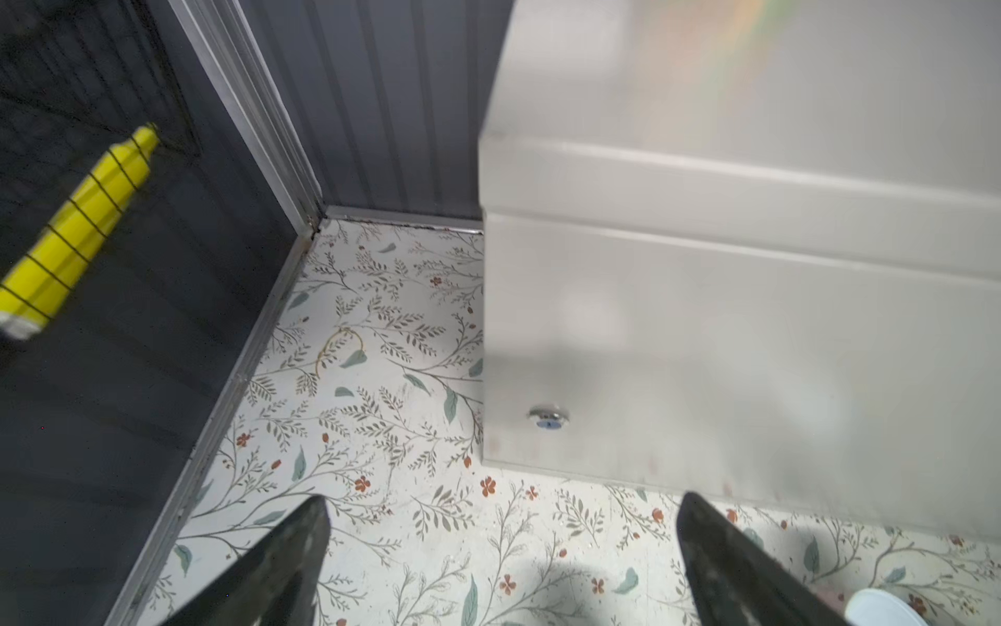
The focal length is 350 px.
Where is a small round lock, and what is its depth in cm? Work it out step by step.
Position in the image: (550, 418)
Edges: (527, 417), (569, 417)
Span in pixels = 569 - 527 = 42 px
Physical span: about 2.6 cm
Distance = focal length * physical span / span in pixels = 350 * 2.6 / 42 = 21.7 cm
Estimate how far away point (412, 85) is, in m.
0.418
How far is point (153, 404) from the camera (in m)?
0.351
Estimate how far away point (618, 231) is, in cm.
9.7
